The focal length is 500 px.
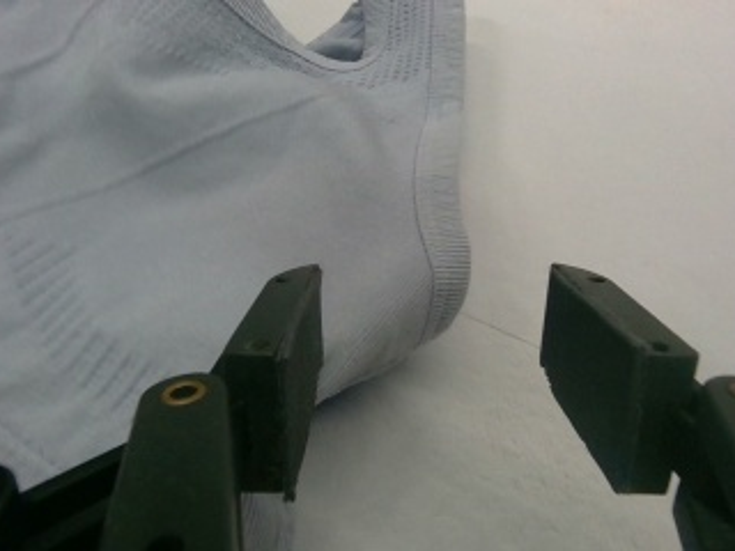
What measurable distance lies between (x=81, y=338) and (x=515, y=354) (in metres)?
0.146

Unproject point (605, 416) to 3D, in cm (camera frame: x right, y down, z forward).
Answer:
(3.8, 2.2, 7.7)

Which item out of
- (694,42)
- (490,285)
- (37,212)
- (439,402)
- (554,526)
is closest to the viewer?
(554,526)

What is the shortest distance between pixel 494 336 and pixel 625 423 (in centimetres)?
9.5

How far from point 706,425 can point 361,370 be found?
98mm

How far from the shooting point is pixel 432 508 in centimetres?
13.9

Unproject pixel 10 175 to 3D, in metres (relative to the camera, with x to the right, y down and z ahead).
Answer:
(-0.150, -0.042, 0.214)

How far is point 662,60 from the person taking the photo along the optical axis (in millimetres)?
242

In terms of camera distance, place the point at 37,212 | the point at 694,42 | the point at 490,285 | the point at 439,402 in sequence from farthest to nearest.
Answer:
the point at 694,42
the point at 37,212
the point at 490,285
the point at 439,402

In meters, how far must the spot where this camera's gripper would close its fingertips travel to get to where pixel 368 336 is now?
0.039

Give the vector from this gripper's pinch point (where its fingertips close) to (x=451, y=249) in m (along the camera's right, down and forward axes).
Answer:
(0.014, -0.015, 0.052)

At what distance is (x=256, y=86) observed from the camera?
0.720 feet

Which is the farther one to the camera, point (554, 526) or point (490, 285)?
point (490, 285)

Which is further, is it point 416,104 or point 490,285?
point 416,104

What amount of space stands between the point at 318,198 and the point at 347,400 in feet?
0.252

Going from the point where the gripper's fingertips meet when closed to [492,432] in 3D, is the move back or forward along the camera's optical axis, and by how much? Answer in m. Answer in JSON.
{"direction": "forward", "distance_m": 0.037}

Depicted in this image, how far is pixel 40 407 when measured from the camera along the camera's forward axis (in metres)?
0.159

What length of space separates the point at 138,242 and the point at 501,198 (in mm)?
143

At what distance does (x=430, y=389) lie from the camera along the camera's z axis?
15.8 cm

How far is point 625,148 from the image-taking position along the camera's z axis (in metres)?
0.210

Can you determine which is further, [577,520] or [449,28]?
[449,28]

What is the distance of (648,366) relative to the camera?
0.223 feet

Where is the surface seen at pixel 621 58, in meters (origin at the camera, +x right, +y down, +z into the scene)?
(0.128, -0.110, 0.245)

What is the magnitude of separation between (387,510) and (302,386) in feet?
0.255

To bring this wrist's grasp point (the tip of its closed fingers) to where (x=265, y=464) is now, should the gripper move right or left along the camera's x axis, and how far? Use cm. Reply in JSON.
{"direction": "left", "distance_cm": 2.8}

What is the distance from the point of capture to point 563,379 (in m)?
0.091

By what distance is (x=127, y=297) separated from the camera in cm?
18.1
